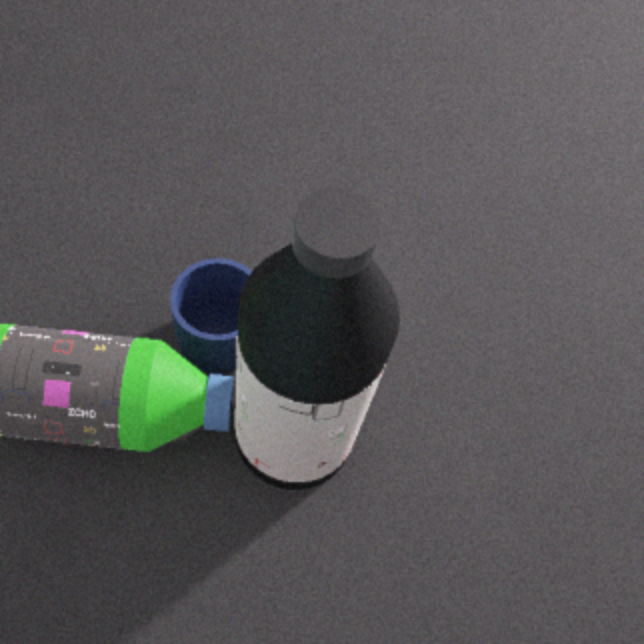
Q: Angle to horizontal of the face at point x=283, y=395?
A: 90 degrees
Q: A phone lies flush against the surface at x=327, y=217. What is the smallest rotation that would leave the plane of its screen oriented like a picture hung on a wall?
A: 90 degrees
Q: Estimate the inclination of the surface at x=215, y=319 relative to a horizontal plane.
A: 1 degree
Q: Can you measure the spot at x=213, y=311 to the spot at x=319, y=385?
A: 18.5 cm
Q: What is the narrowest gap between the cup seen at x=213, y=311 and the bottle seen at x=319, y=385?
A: 1.5 cm
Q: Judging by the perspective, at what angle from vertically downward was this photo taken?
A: 29 degrees
